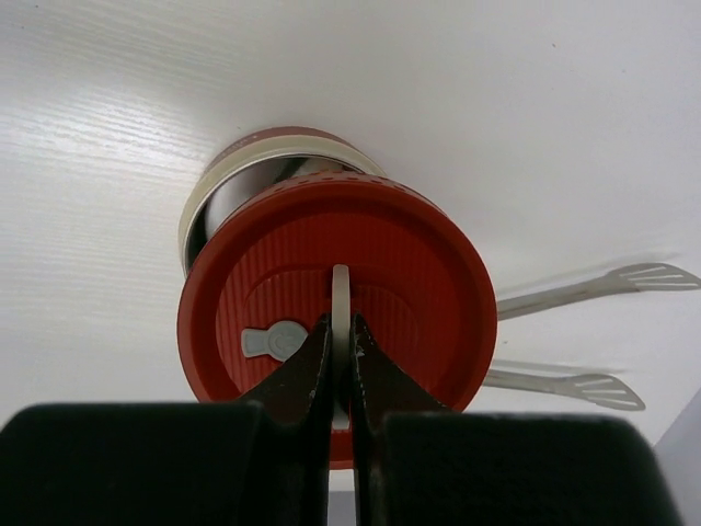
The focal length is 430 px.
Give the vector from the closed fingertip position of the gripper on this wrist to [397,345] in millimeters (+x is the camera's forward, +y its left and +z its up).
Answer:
(15, -22, -10)

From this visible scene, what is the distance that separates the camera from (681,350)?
1.257ft

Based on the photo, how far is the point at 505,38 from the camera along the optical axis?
230 millimetres

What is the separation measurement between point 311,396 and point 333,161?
141 mm

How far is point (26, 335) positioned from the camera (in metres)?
0.257

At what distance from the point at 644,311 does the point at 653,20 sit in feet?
0.722

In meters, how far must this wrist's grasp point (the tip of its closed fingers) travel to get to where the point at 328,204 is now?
0.042

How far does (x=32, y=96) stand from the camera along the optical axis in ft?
0.661

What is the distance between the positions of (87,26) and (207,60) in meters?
0.053

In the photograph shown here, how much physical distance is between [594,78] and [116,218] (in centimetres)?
28.6

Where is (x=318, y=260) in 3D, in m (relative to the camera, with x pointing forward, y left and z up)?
(0.154, 0.012, 0.002)

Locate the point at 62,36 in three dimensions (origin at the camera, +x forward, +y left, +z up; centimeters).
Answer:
(19.3, 13.1, 10.5)

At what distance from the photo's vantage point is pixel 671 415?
1.410 ft

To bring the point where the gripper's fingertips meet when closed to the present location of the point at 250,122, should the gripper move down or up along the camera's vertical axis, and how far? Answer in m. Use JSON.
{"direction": "up", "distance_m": 0.096}

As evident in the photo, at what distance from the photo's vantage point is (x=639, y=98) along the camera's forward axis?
261 mm

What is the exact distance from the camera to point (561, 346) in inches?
13.80

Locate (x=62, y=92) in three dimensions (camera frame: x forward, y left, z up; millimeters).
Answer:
(203, 138, 83)

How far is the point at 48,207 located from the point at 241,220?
14.6 cm

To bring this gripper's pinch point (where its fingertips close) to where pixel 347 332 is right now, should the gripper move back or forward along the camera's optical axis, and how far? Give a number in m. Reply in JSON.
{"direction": "back", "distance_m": 0.020}

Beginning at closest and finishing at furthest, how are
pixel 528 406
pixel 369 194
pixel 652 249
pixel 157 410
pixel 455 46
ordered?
pixel 157 410
pixel 369 194
pixel 455 46
pixel 652 249
pixel 528 406

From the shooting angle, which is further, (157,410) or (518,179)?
(518,179)

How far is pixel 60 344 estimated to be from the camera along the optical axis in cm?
26.4

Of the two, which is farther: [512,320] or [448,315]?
[512,320]

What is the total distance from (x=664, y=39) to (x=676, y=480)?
16.40 inches

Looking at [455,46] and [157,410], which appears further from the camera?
[455,46]

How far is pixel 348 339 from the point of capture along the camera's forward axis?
12.4 cm

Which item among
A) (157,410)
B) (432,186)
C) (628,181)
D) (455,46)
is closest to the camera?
(157,410)
